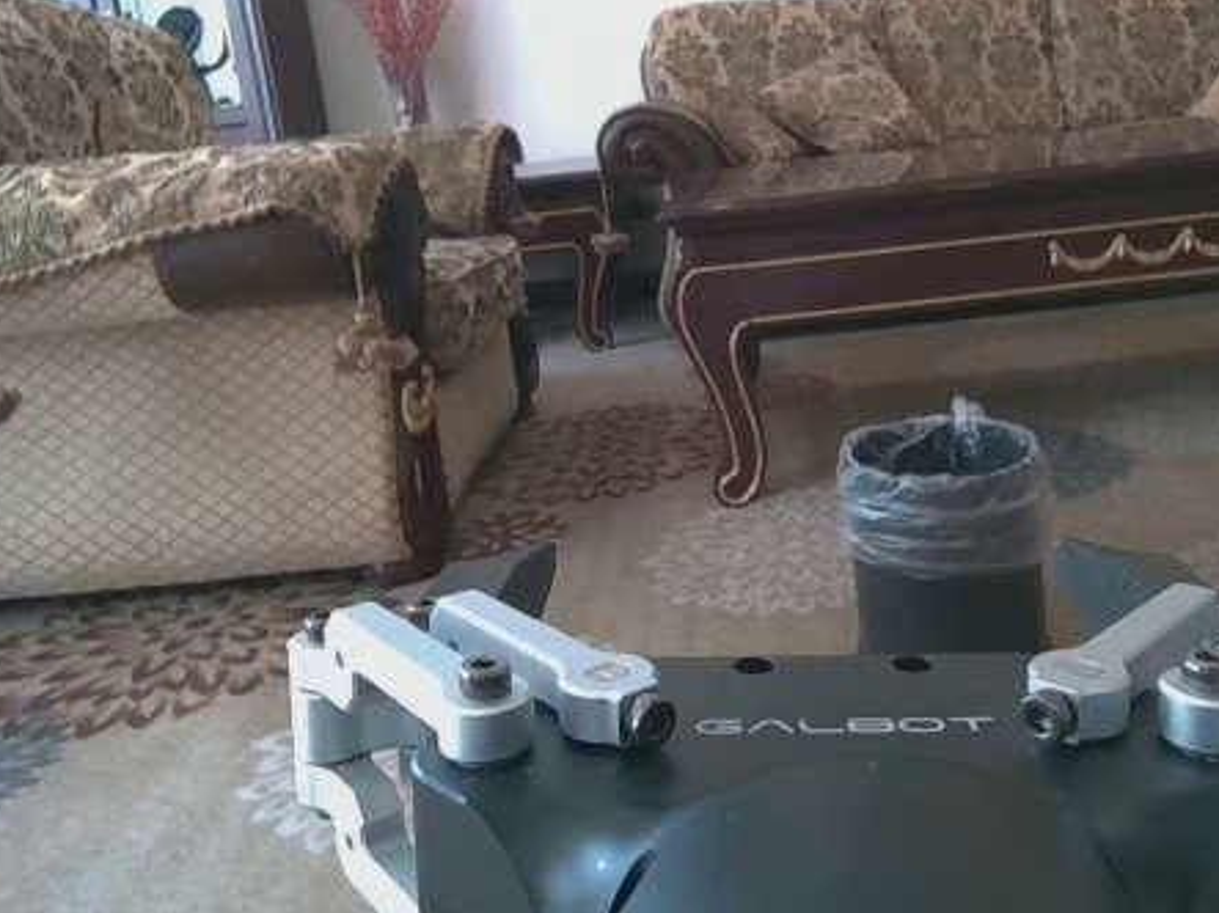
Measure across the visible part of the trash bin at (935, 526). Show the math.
True size ~ 21.5 cm
Edge pixels: (843, 526), (1044, 526)
Size in the image = 1044 - 843 = 201 px
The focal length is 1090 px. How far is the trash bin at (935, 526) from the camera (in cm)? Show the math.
Distance from the camera = focal length * true size / size in the image = 1090 * 21.5 / 201 = 116.6 cm
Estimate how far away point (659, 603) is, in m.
1.50
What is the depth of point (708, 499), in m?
1.87
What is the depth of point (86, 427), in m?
1.57
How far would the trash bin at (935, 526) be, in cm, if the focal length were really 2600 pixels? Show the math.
Distance from the camera = focal length * true size / size in the image = 2600 * 21.5 / 201 = 278.1 cm
